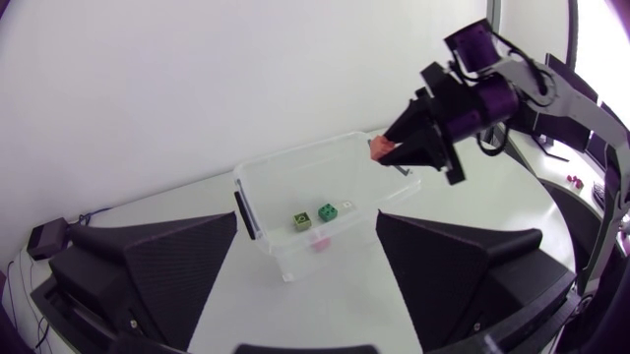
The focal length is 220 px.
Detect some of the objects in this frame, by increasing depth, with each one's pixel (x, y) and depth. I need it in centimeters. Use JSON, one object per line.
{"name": "green die", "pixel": [301, 221], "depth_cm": 47.3}
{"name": "green die", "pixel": [328, 212], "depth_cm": 48.7}
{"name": "clear plastic container", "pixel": [306, 206], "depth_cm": 50.6}

